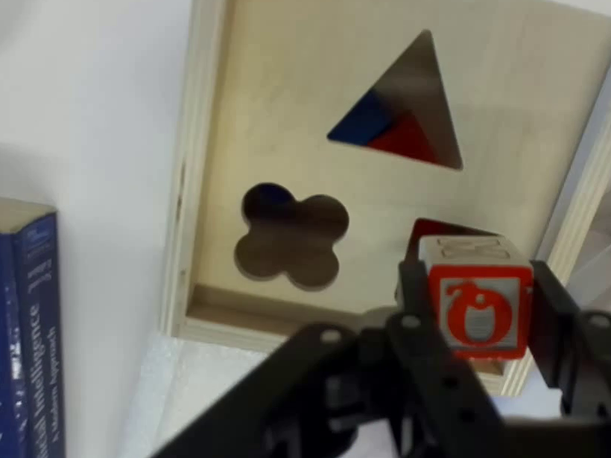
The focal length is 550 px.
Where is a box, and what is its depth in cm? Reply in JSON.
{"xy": [299, 205], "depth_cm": 19.8}
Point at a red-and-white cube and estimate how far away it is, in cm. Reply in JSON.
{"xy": [477, 269], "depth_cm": 15.6}
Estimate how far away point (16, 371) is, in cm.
31.6
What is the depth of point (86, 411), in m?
0.376
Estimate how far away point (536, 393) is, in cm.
23.8
